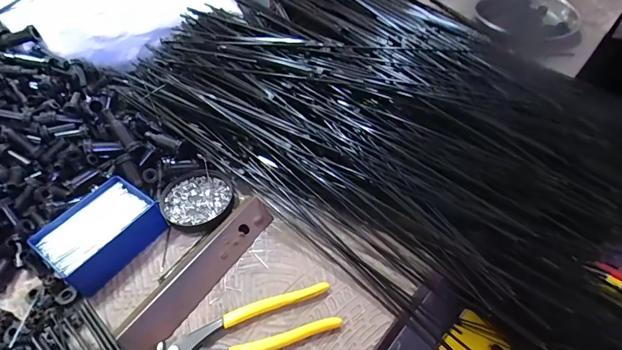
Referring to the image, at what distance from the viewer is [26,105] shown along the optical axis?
0.460m

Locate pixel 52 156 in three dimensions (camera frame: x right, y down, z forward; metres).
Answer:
(-0.325, -0.024, 0.448)

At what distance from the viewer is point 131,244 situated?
0.396 m

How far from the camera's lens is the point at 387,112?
0.445m

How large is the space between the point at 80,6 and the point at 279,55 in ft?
1.177

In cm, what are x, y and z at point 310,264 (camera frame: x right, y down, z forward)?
(0.0, 9.7, 39.0)

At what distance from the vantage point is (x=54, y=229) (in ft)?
1.272

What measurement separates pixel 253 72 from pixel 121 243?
0.260 meters

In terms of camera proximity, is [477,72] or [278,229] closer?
[278,229]

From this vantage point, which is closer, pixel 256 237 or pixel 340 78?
pixel 256 237

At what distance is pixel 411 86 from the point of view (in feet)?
1.413

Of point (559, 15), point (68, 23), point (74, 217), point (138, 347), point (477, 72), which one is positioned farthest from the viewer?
point (559, 15)

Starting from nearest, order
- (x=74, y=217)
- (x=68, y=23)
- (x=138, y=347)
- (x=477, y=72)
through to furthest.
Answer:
(x=138, y=347)
(x=74, y=217)
(x=477, y=72)
(x=68, y=23)

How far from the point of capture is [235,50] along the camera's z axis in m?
0.491

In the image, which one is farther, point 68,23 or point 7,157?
point 68,23

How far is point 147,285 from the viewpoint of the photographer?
380mm

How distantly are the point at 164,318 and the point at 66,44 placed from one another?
46.3 centimetres

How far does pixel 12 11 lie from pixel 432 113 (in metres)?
0.639

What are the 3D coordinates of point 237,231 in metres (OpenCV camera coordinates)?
(-0.082, 0.063, 0.397)

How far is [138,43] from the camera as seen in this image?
22.62 inches

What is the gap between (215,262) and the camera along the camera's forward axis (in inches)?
14.96

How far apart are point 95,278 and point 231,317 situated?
0.501ft

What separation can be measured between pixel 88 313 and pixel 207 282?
0.361 ft
